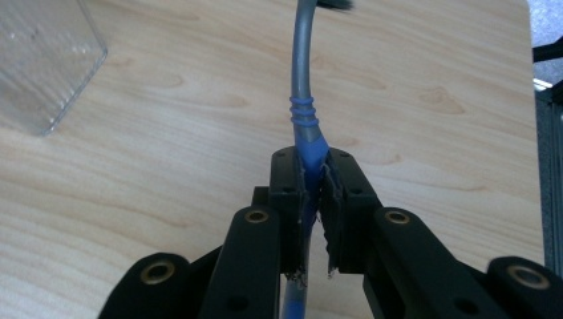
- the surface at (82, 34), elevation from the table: 3 centimetres
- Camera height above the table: 18 centimetres
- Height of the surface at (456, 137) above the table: 0 centimetres
